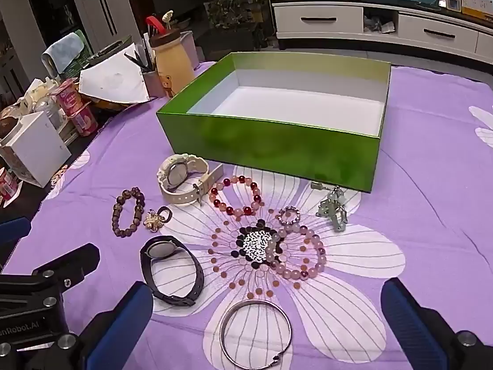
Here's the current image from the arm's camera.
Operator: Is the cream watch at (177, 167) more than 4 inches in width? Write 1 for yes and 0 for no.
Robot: 0
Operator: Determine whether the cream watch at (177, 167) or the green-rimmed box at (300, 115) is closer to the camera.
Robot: The cream watch.
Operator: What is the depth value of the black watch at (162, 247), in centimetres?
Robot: 25.2 centimetres.
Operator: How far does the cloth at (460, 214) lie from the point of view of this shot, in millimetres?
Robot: 245 millimetres.
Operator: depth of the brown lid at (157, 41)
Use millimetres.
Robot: 406 millimetres.
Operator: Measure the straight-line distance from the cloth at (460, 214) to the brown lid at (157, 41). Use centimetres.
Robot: 54.2 centimetres.
